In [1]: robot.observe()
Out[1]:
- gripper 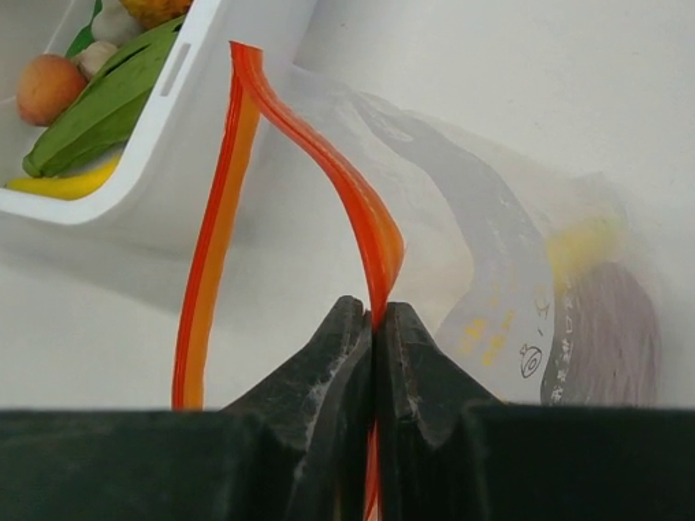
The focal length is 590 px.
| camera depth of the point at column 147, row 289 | 19.7 in |
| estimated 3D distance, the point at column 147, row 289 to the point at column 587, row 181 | 14.0 in |
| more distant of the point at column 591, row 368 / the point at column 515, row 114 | the point at column 515, row 114 |
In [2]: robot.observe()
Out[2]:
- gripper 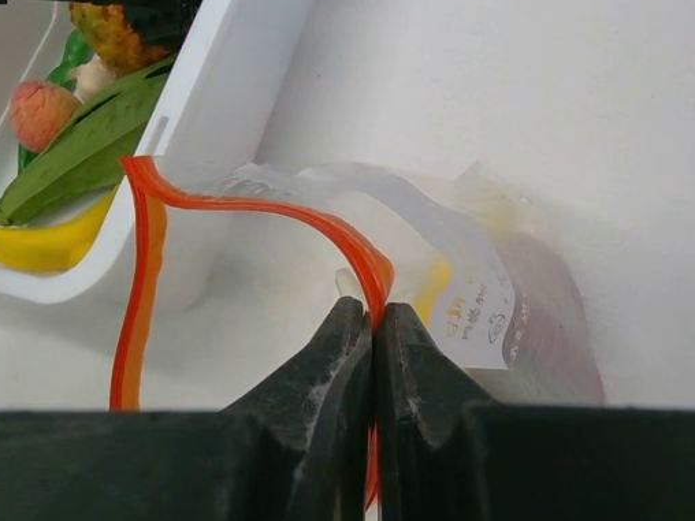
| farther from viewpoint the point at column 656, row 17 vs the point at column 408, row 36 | the point at column 408, row 36 |
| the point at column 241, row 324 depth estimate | 18.4 in |
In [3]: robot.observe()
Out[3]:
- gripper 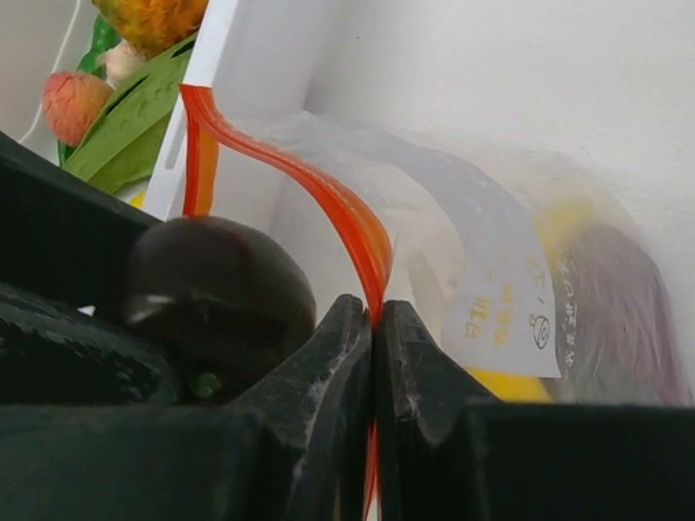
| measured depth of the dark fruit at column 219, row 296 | 5.8 in |
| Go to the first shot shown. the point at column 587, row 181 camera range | 15.5 in |
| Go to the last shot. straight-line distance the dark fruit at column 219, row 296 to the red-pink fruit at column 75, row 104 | 17.2 in |
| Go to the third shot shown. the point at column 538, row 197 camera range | 15.0 in |
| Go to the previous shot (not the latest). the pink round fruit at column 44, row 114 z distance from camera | 21.0 in |
